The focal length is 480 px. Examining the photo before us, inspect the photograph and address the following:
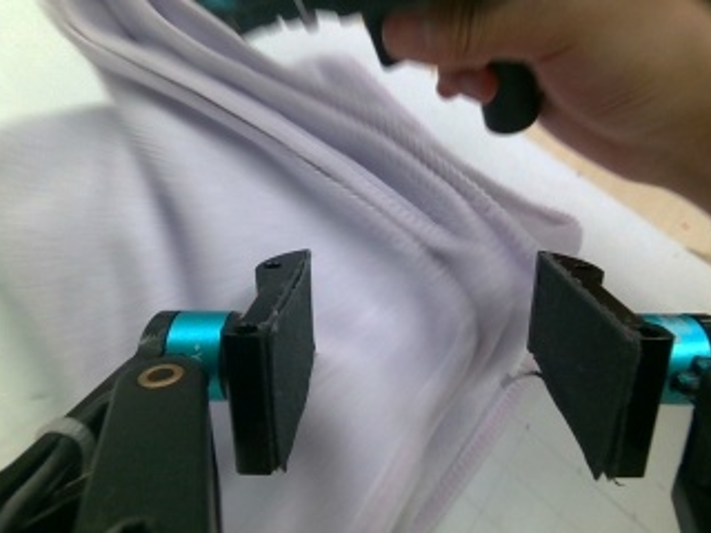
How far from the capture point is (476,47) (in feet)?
0.514

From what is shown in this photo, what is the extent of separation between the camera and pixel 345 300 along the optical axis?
19.0 cm

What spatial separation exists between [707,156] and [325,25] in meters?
0.276

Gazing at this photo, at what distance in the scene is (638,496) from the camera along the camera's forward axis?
0.180 meters

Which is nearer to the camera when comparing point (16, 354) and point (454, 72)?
point (16, 354)

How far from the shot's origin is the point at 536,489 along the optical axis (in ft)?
0.562

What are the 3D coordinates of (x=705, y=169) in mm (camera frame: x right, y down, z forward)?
(134, -37, 177)

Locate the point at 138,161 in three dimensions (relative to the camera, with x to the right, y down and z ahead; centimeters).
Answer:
(-8.9, -4.3, 20.2)

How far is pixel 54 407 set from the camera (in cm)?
14.5

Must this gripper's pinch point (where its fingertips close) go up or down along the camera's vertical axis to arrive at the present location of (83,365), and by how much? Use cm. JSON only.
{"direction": "down", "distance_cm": 2.1}

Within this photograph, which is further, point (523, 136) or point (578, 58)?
point (523, 136)

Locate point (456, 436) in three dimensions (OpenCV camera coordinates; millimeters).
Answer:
(37, 63, 175)

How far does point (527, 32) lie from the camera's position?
0.504 ft

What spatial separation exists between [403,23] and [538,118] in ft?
0.295

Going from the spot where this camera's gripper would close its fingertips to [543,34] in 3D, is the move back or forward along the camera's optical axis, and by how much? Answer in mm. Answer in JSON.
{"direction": "forward", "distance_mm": 41}

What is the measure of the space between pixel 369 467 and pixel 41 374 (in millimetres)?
103

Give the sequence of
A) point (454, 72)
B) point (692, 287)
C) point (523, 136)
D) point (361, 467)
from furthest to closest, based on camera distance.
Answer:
point (523, 136) → point (692, 287) → point (454, 72) → point (361, 467)

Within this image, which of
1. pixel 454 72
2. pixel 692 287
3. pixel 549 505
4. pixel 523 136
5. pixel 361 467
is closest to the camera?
pixel 361 467

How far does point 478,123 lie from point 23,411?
0.971 ft

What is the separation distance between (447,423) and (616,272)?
0.507 feet

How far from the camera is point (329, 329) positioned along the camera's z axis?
18.0cm

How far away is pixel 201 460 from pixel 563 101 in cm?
17.7

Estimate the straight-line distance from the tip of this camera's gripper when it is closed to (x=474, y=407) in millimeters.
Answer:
92

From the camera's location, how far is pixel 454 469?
0.550 feet

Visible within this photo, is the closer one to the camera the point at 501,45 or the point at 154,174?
the point at 501,45

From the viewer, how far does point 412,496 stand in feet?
0.508

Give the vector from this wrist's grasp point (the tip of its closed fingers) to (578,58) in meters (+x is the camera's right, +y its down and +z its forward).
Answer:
(0.062, -0.078, 0.047)
